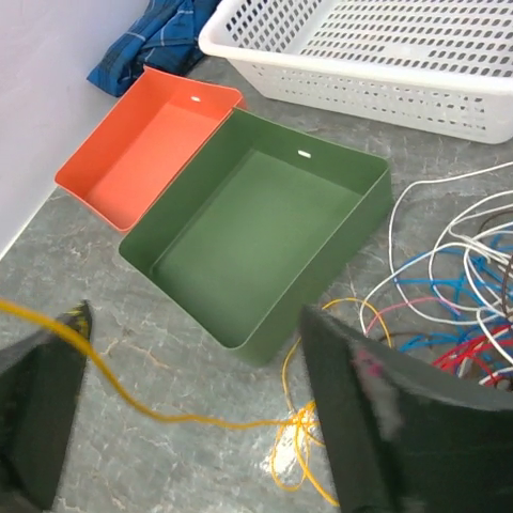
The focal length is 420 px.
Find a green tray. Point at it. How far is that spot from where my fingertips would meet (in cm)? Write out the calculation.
Where the fingertips would meet: at (195, 316), depth ≈ 14.9 cm
Green tray: at (263, 218), depth ≈ 43.6 cm
Forward = object depth − fingertip depth = 43.6 − 14.9 = 28.7 cm
Right of the fingertips ≈ 6.7 cm
Down from the fingertips ≈ -6.1 cm
Distance = √(forward² + right² + down²) = √(28.7² + 6.7² + (-6.1)²) = 30.1 cm
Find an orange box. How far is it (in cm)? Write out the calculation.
Position in the image: (168, 114)
Edge pixels: (86, 204), (199, 82)
Span in pixels = √((199 − 86)² + (204 − 82)²) = 166 px
True span ≈ 22.3 cm
Distance from the camera = focal length × true span / span in pixels = 420 × 22.3 / 166 = 56.4 cm
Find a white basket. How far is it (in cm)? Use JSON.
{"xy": [284, 40], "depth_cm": 52.0}
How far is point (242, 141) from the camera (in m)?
0.471
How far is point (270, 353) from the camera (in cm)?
35.5
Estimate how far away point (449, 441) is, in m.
0.061
